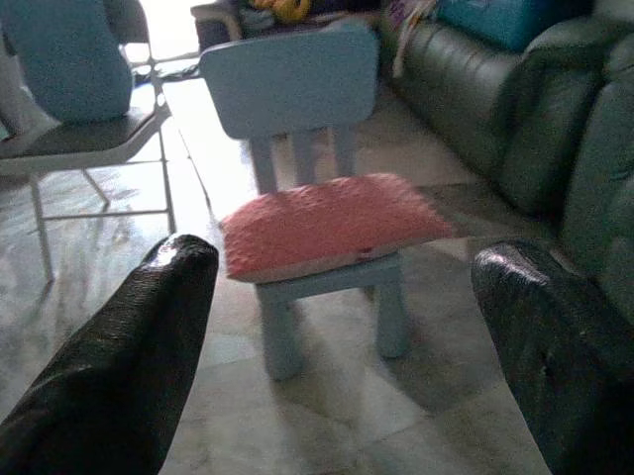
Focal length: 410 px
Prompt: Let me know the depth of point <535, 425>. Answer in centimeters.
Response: ~8 cm

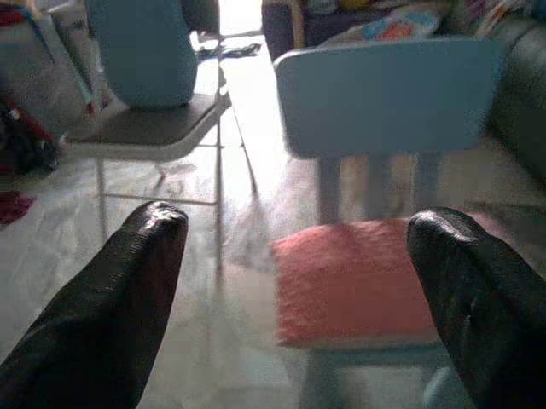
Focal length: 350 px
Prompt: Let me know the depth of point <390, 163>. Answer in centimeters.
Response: ~62 cm

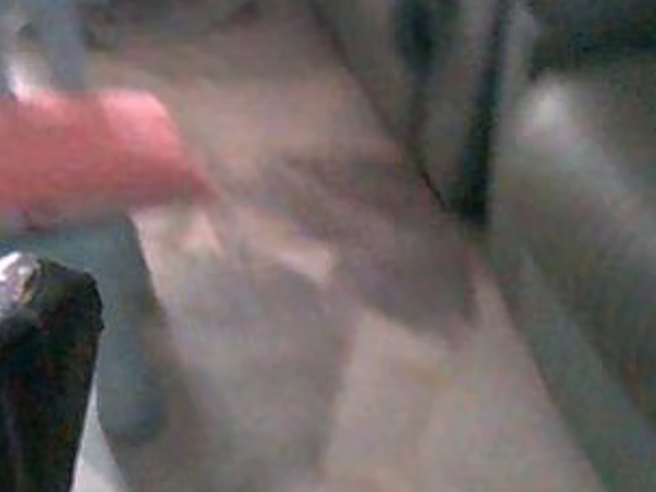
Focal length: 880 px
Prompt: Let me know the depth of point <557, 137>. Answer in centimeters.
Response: ~90 cm

